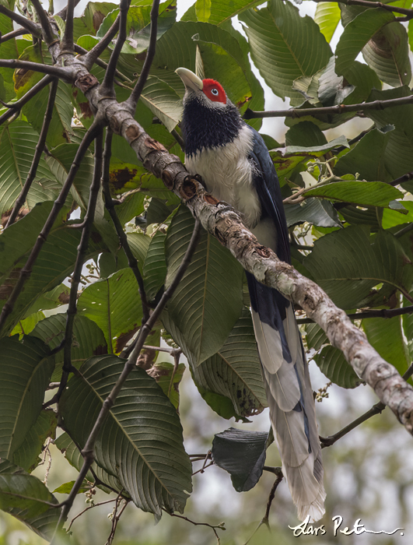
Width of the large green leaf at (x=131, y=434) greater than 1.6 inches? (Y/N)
Y

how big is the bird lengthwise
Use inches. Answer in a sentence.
It measures roughly 17.5 inches.

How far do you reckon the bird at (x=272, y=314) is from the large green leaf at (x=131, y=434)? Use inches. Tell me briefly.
About 7.1 inches.

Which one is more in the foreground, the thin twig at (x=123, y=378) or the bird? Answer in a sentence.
That would be the thin twig.

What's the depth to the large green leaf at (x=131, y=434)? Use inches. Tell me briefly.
Approximately 24.6 inches.

